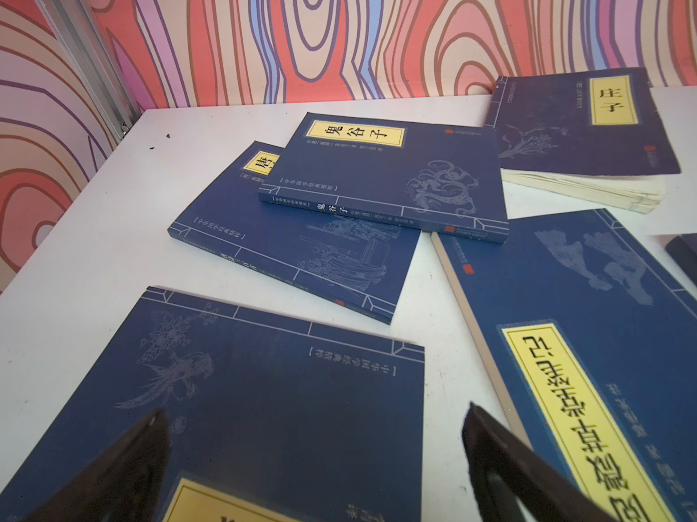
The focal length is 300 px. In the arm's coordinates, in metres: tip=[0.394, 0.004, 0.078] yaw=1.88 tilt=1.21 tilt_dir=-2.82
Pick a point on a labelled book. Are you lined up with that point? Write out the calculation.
Labelled book: at (414, 175)
Where the gripper would land if lowered vertically: (318, 466)
Error right in the image ≈ 0.082 m
Error up in the image ≈ 0.184 m
Image right, in the arm's axes = (cos(yaw), sin(yaw)) = (cos(1.88), sin(1.88)) = (-0.304, 0.953)
Image up, in the arm's axes = (-sin(yaw), cos(yaw)) = (-0.953, -0.304)
Move = error right × image right + error up × image up = 0.082 × (-0.304, 0.953) + 0.184 × (-0.953, -0.304) = (-0.200, 0.022) m
Target = tip + move = (0.394, 0.004) + (-0.200, 0.022) = (0.194, 0.026) m
Length of the move = √((-0.200)² + 0.022²) = 0.201 m
Lined up (within 0.02 m)? 0.201 ≥ 0.02, so no
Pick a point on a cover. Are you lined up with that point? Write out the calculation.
Cover: at (345, 258)
Where the gripper would land if lowered vertically: (318, 466)
Error right in the image ≈ 0.021 m
Error up in the image ≈ 0.116 m
Image right, in the arm's axes = (cos(yaw), sin(yaw)) = (cos(1.88), sin(1.88)) = (-0.304, 0.953)
Image up, in the arm's axes = (-sin(yaw), cos(yaw)) = (-0.953, -0.304)
Move = error right × image right + error up × image up = 0.021 × (-0.304, 0.953) + 0.116 × (-0.953, -0.304) = (-0.117, -0.015) m
Target = tip + move = (0.394, 0.004) + (-0.117, -0.015) = (0.277, -0.011) m
Length of the move = √((-0.117)² + (-0.015)²) = 0.118 m
Lined up (within 0.02 m)? 0.118 ≥ 0.02, so no
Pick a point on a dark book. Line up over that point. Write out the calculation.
Dark book: at (580, 129)
Where the gripper would land if lowered vertically: (318, 466)
Error right in the image ≈ 0.239 m
Error up in the image ≈ 0.232 m
Image right, in the arm's axes = (cos(yaw), sin(yaw)) = (cos(1.88), sin(1.88)) = (-0.304, 0.953)
Image up, in the arm's axes = (-sin(yaw), cos(yaw)) = (-0.953, -0.304)
Move = error right × image right + error up × image up = 0.239 × (-0.304, 0.953) + 0.232 × (-0.953, -0.304) = (-0.294, 0.157) m
Target = tip + move = (0.394, 0.004) + (-0.294, 0.157) = (0.100, 0.161) m
Length of the move = √((-0.294)² + 0.157²) = 0.333 m
Lined up to begin with (within 0.02 m)? 0.333 ≥ 0.02, so no
